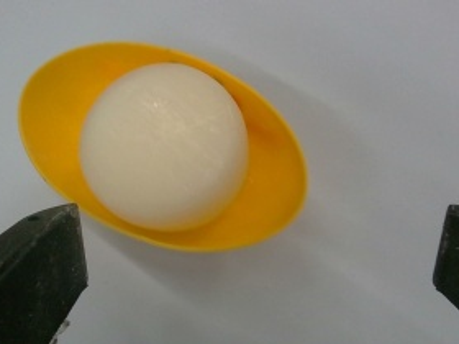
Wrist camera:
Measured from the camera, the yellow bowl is six inches away.
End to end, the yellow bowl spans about five inches.
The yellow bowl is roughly three inches across.
